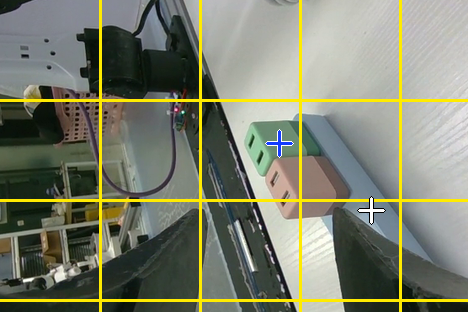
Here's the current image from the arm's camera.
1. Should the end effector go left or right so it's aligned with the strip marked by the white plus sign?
right
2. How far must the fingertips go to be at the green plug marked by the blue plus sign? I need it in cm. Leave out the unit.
12.5
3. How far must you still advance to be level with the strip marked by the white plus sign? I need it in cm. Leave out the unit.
5.5
